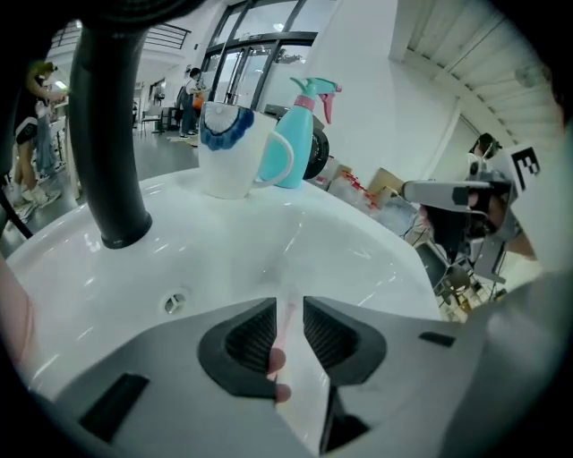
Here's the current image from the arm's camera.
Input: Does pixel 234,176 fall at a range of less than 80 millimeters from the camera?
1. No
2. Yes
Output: 1
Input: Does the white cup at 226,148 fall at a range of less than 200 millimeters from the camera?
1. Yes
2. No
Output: 1
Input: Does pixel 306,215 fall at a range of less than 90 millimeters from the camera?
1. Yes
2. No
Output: 2
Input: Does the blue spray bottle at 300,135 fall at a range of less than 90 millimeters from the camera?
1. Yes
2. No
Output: 2
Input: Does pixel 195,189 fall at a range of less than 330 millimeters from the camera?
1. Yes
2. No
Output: 1
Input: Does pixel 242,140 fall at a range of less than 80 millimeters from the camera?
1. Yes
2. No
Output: 2
